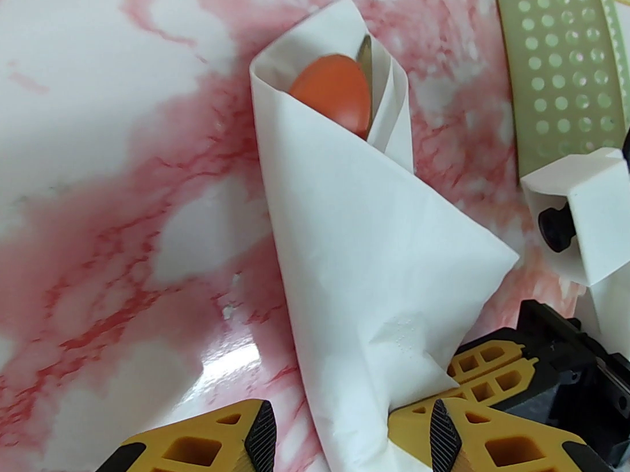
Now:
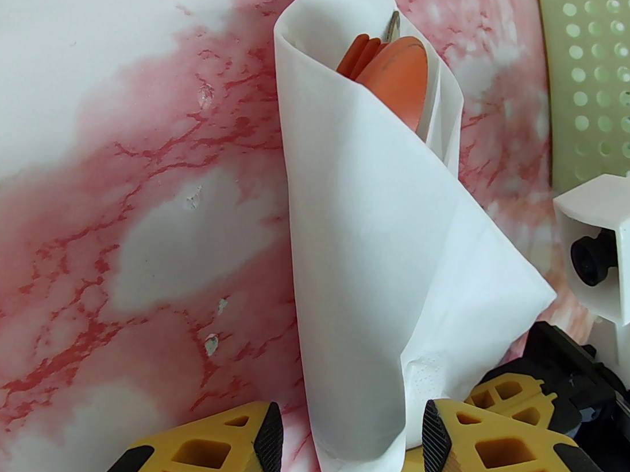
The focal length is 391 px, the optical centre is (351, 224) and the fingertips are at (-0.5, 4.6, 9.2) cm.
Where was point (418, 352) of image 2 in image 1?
[392, 314]
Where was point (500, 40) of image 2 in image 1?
[460, 60]
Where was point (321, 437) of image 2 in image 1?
[314, 400]
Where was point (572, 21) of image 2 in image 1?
[530, 35]
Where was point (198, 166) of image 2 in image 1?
[217, 174]
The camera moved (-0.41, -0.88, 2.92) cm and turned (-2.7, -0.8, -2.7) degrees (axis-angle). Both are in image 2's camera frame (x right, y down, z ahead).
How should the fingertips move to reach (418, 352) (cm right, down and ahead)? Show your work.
In image 1: (392, 314)
Lens distortion: too large to triangulate
Estimated depth ≈ 10.2 cm
Right of the camera ≈ 1.9 cm
Down from the camera ≈ 3.5 cm
Offset = (right, down, depth) - fingertips = (1.9, 3.5, 10.2) - (-0.5, 4.6, 9.2) = (2.4, -1.1, 1.0) cm
Between the fingers? maybe
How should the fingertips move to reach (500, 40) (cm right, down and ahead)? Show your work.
In image 1: (460, 60)
Lens distortion: too large to triangulate
Estimated depth ≈ 16.0 cm
Right of the camera ≈ 7.2 cm
Down from the camera ≈ -8.9 cm
Offset = (right, down, depth) - fingertips = (7.2, -8.9, 16.0) - (-0.5, 4.6, 9.2) = (7.7, -13.5, 6.8) cm
Between the fingers? no
